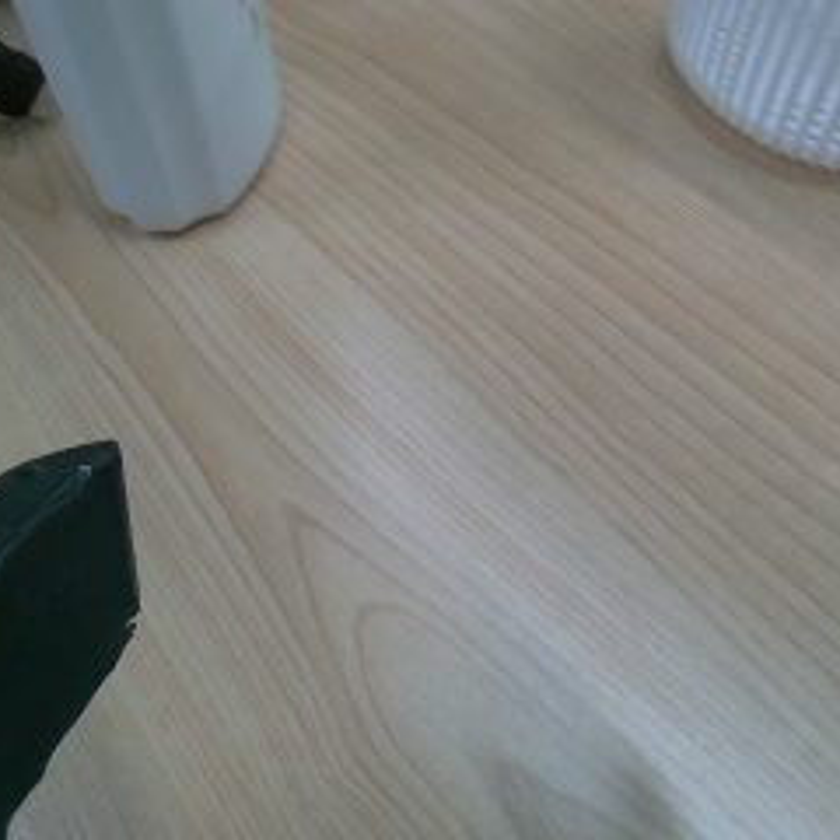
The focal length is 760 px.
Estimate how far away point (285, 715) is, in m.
0.154
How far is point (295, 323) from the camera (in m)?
0.214
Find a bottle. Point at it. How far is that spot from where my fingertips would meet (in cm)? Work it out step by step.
Where the fingertips would meet: pixel (499, 478), depth ≈ 11.2 cm
Bottle: pixel (159, 64), depth ≈ 19.8 cm
Forward = object depth - fingertip depth = 19.8 - 11.2 = 8.6 cm
Right of the fingertips ≈ -8.2 cm
Down from the fingertips ≈ -10.2 cm
Straight-line distance = sqrt(forward^2 + right^2 + down^2) = sqrt(8.6^2 + (-8.2)^2 + (-10.2)^2) = 15.7 cm
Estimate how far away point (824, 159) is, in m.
0.238
